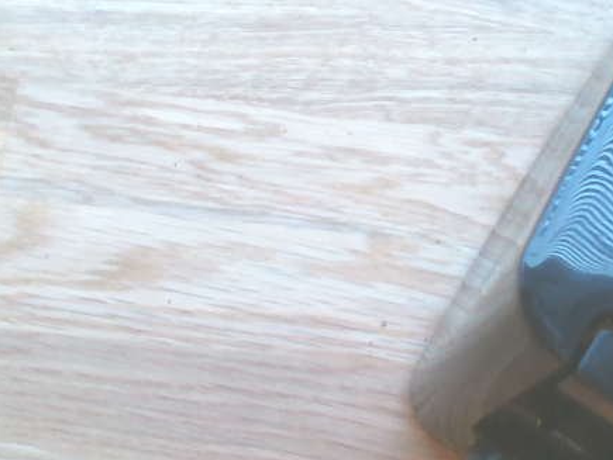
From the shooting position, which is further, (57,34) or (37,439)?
(57,34)

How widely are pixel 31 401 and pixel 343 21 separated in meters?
0.213

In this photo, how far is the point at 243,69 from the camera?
38.8 cm

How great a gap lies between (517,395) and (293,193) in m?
0.170

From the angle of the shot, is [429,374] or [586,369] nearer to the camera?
[586,369]

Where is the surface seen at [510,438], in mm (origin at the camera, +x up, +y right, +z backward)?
(-70, 69, -285)

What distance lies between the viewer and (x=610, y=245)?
18.7 cm

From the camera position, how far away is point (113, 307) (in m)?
0.354

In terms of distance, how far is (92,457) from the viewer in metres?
0.337

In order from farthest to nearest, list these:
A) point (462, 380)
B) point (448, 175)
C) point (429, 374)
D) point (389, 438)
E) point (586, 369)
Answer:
1. point (448, 175)
2. point (389, 438)
3. point (429, 374)
4. point (462, 380)
5. point (586, 369)

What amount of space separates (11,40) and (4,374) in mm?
147

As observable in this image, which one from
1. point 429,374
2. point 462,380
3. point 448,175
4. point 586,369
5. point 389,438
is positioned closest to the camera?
point 586,369

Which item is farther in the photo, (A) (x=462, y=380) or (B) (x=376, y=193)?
(B) (x=376, y=193)

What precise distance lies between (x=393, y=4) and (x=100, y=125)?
146 millimetres

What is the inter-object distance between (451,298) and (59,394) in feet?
0.534

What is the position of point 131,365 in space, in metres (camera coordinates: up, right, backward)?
(-0.054, -0.070, -0.348)

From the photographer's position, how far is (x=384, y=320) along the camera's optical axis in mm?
357

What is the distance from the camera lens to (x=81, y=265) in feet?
1.177

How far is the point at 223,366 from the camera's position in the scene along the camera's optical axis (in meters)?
0.349

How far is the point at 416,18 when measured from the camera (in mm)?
400

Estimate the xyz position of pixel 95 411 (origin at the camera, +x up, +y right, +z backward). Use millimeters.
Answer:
(-71, -82, -342)

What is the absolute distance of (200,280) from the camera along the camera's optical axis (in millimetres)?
359

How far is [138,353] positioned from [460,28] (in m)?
0.207
